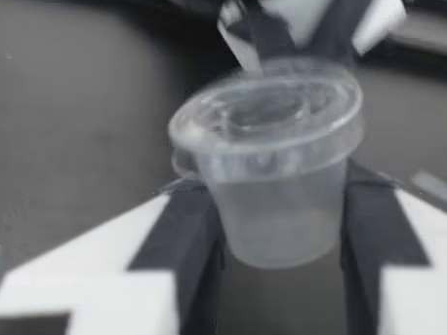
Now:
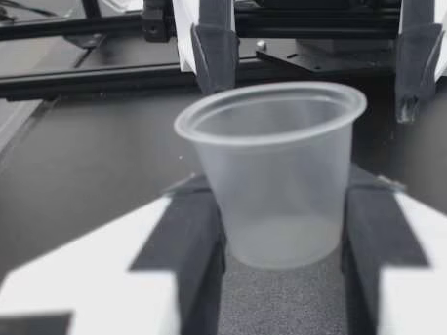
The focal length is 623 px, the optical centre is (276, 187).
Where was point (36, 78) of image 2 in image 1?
out of view
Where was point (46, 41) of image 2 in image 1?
out of view
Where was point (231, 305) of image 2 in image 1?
[29, 222]
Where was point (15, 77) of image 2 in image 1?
out of view
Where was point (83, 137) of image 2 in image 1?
out of view
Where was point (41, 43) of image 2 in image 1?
out of view
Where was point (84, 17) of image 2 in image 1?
out of view
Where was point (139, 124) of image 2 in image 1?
out of view
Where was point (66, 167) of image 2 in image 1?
out of view
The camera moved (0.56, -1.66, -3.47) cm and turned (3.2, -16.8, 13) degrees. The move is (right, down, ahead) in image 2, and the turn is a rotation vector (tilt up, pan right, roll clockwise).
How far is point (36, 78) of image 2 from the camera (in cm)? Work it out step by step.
In image 1: out of view, so can't triangulate
Depth ≈ 64.1 cm
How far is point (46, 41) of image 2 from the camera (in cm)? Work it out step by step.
In image 1: out of view, so can't triangulate
Depth ≈ 79.9 cm
